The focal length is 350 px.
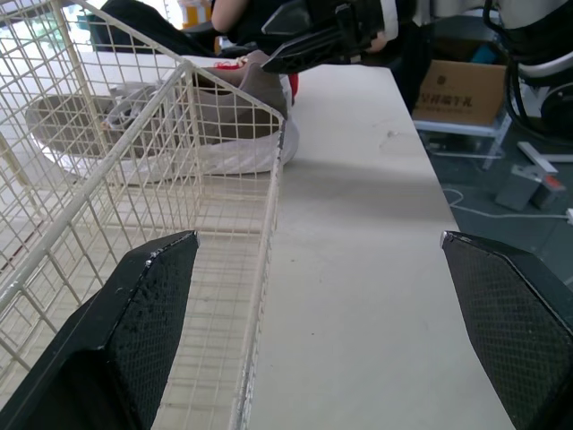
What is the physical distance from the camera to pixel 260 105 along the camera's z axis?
0.269 m

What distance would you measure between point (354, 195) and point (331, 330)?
0.156m

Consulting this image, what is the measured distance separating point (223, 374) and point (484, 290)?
186 millimetres

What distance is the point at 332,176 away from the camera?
385 millimetres

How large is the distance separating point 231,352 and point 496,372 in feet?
0.617

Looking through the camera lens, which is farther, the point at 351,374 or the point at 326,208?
the point at 326,208

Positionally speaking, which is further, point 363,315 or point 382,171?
point 382,171

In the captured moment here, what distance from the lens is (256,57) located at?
1.130 ft

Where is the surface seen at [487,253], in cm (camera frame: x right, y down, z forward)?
(4.5, 0.9, 7.9)

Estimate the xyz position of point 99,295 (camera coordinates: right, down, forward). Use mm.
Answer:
(-34, 15, 64)

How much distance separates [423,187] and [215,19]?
1.051m

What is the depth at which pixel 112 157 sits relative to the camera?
0.547 ft

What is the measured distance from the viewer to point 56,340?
0.185 ft

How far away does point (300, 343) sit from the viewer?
0.783 feet

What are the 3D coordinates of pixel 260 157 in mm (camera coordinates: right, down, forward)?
(-30, -58, 367)

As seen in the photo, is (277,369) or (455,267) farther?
(277,369)

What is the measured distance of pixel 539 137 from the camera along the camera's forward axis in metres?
0.334

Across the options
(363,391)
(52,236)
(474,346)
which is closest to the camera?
(474,346)

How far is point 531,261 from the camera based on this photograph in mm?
72

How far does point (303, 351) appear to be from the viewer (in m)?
0.235

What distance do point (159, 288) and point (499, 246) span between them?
7.6 centimetres

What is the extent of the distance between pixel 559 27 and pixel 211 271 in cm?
34.2

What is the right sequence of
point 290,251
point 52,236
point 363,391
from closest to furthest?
point 52,236 → point 363,391 → point 290,251
